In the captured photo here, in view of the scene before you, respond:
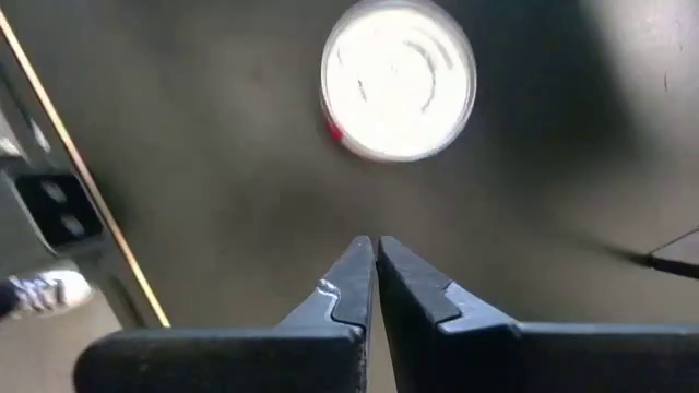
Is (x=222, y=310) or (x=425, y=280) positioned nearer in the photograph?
(x=425, y=280)

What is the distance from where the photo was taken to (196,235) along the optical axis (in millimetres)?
211

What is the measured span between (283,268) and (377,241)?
0.060 m

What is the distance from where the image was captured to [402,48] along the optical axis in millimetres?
224

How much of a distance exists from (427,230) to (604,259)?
0.132 metres

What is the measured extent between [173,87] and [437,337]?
21.0cm

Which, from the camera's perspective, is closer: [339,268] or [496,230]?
[339,268]

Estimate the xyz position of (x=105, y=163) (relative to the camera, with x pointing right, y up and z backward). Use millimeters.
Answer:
(-141, 20, -203)

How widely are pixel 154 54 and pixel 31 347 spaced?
0.581 feet

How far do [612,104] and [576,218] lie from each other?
0.276 feet

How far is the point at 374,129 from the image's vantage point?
0.727 feet

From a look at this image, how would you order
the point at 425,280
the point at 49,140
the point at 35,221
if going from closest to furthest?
the point at 425,280, the point at 35,221, the point at 49,140

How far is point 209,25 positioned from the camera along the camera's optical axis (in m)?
0.210

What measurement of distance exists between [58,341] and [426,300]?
0.736 ft

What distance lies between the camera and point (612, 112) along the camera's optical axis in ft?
0.804

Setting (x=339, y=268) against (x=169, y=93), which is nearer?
(x=339, y=268)

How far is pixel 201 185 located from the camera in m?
0.211

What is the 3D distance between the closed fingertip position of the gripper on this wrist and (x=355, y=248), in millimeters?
19

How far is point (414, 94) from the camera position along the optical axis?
0.226 meters

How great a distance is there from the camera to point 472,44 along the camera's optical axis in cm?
23.1

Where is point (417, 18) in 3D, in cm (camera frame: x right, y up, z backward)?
(4.3, 11.4, -22.3)

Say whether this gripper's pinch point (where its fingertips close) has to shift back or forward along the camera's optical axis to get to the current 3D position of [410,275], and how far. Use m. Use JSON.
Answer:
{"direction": "back", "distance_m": 0.032}

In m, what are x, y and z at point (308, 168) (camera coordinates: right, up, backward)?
(-0.025, 0.018, -0.220)

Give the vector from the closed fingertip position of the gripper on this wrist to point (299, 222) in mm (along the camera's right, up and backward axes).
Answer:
(-41, 3, -110)

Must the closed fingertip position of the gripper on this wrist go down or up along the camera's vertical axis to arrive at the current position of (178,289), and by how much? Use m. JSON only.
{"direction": "down", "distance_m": 0.036}

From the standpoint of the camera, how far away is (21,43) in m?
0.195

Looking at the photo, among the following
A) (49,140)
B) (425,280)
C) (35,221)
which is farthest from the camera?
(49,140)
